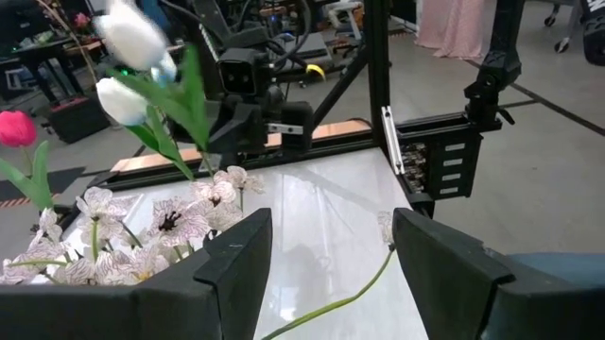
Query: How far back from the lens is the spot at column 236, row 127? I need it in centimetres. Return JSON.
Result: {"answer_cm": 33.6}
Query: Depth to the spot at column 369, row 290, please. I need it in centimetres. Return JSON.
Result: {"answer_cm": 43.1}
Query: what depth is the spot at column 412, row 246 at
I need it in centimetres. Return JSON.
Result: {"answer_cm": 9.0}
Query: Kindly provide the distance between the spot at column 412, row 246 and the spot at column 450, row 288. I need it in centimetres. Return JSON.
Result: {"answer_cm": 1.9}
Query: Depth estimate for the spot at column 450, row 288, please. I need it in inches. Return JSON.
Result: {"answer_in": 2.8}
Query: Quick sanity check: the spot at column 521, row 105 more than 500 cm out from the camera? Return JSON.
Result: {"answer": false}
